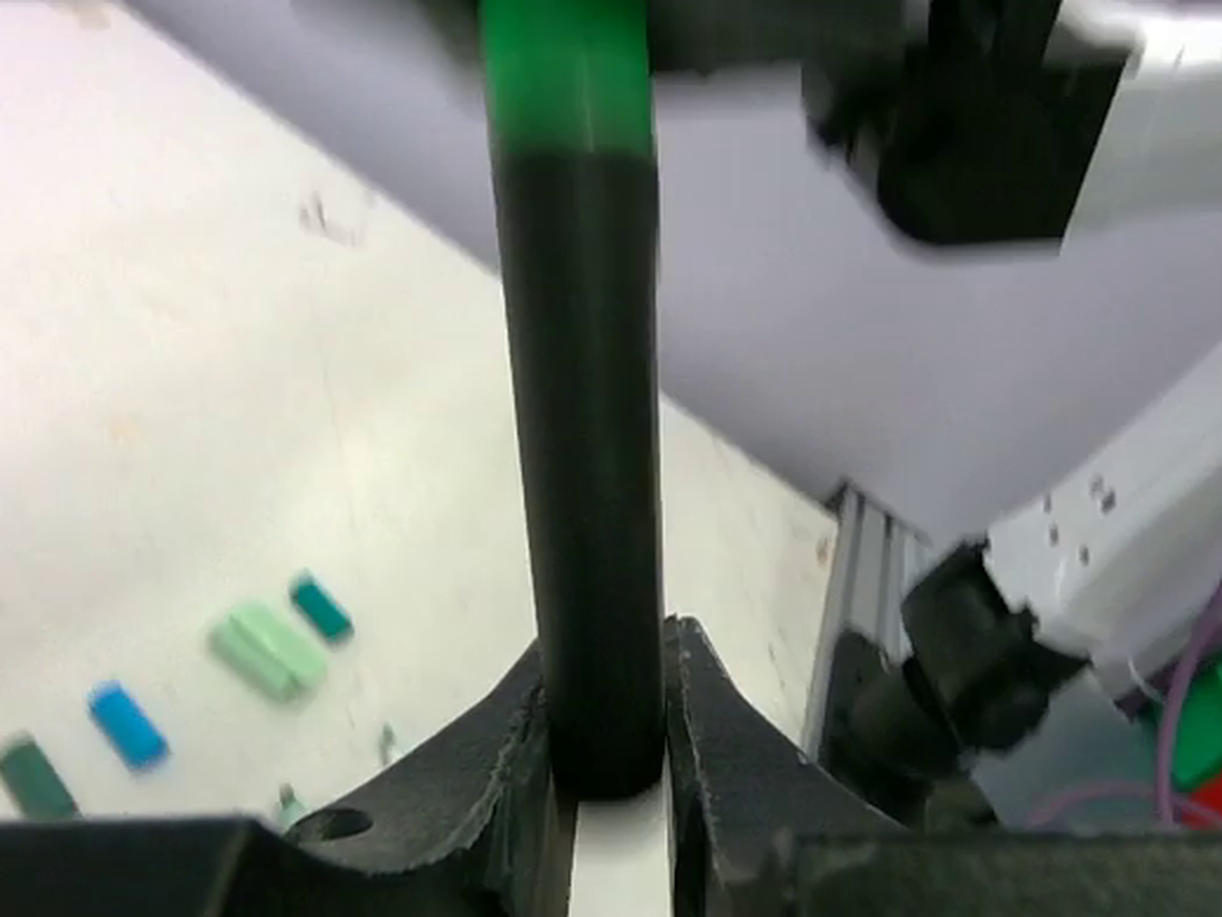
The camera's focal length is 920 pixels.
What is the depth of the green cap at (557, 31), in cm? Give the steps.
Actual size ≈ 1.4 cm
Edges: (482, 34), (644, 29)
Size in pixels = √((644 - 482)² + (34 - 29)²) = 162 px
Distance = focal length · actual size / size in pixels = 920 · 1.4 / 162 = 8.0 cm
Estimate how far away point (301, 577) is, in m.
0.414
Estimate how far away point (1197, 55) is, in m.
0.243
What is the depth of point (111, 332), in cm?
45.4
